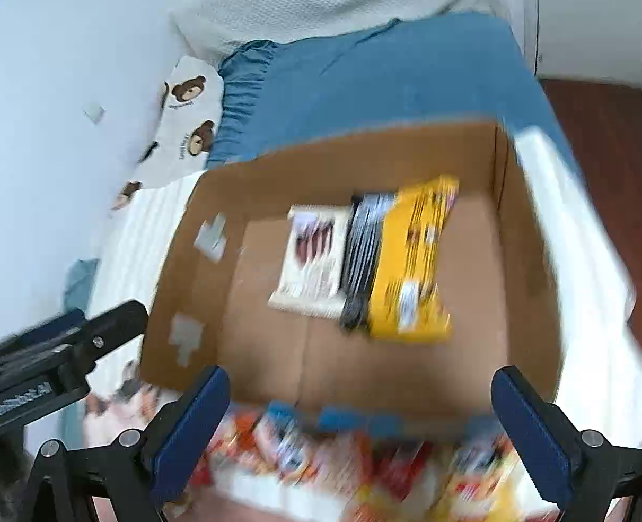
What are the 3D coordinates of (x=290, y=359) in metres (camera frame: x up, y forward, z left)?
(-0.100, 0.324, 0.033)

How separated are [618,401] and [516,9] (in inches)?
62.83

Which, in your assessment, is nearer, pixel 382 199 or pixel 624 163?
pixel 382 199

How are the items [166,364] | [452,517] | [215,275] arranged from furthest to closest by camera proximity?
1. [215,275]
2. [166,364]
3. [452,517]

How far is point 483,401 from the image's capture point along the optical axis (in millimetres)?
238

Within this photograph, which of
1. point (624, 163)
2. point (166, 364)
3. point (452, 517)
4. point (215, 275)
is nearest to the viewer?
point (452, 517)

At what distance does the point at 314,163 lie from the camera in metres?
0.316

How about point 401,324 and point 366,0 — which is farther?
point 366,0

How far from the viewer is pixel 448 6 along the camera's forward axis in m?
0.990

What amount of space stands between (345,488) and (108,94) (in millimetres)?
1406

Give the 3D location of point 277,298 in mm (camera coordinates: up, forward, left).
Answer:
(-38, 333, 45)

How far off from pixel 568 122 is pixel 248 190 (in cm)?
158.0

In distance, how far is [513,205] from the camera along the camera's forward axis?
23.6cm

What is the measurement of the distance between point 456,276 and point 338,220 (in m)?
0.133

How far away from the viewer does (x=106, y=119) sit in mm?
975

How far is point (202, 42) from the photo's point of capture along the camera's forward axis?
1.268 m

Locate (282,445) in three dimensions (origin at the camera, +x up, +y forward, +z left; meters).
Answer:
(-0.181, 0.288, 0.043)

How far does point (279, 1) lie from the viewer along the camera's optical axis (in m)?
1.091

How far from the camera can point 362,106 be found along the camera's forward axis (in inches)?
36.47

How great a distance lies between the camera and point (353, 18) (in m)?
1.127

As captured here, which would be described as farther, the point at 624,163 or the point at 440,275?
the point at 624,163

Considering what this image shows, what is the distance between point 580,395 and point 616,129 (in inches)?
65.78

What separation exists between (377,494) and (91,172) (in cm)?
124.5
